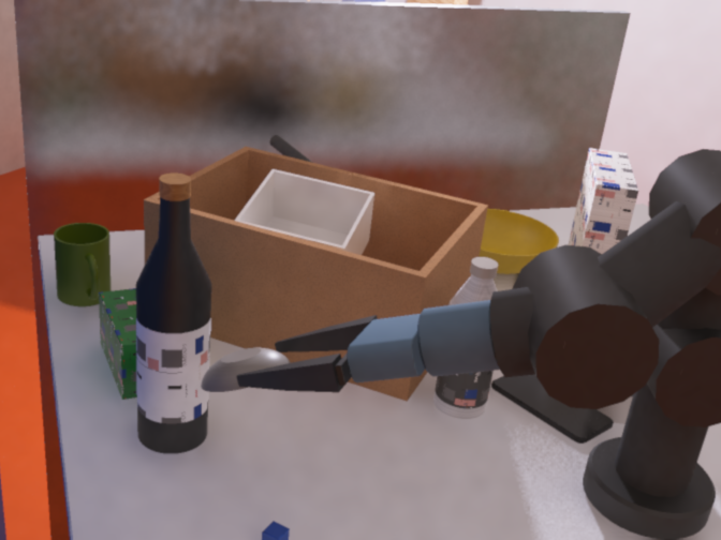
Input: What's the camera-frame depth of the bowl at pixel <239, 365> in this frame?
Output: 870 millimetres.
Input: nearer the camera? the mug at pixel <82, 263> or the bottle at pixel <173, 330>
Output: The bottle.
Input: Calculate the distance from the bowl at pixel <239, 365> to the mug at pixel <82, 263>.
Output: 427 millimetres.
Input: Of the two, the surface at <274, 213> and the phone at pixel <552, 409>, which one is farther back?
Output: The surface at <274, 213>.
